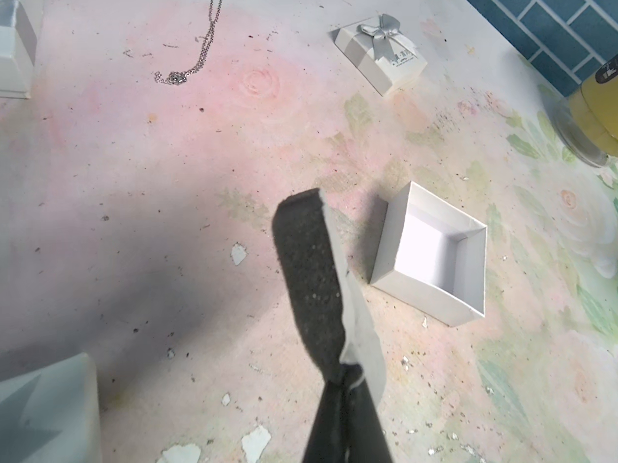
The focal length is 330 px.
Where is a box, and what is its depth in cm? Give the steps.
Location: (419, 251)
Edges: (412, 305), (462, 211)
Size in pixels = √((462 − 412)² + (305 − 211)²) = 106 px
Physical size ≈ 7.8 cm
Depth = focal length × physical size ÷ size in pixels = 330 × 7.8 ÷ 106 = 24.3 cm
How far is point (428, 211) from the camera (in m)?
0.26
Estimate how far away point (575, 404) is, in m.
0.26
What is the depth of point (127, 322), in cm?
16.2
